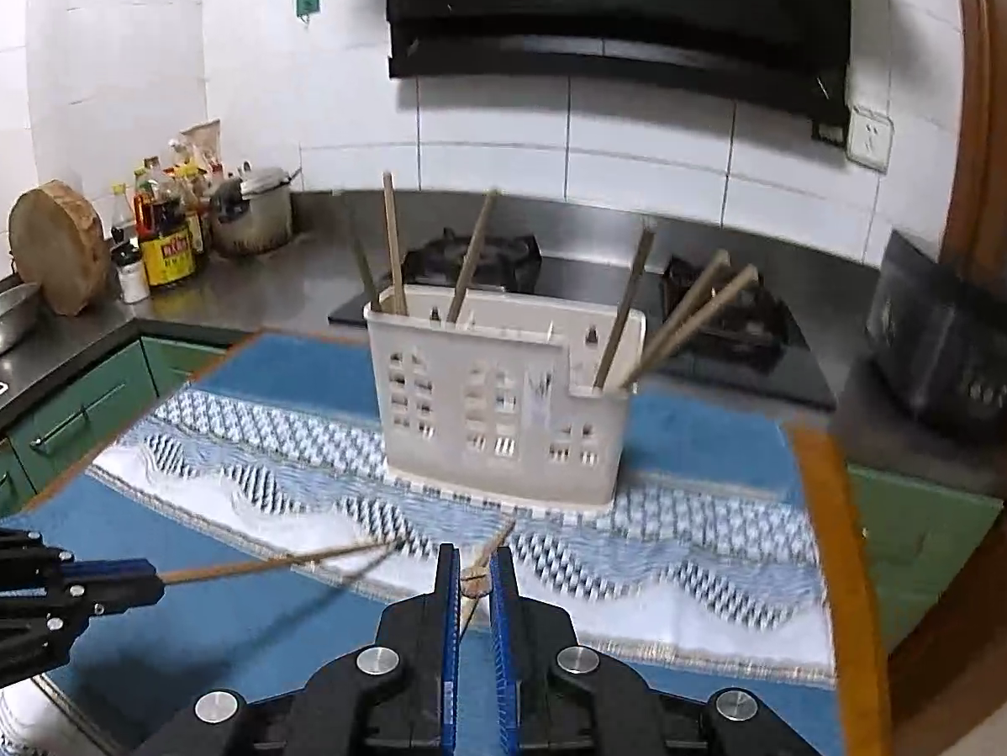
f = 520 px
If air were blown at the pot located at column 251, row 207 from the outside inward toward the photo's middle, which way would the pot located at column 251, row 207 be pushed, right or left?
right
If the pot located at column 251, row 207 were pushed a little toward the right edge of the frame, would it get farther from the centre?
no
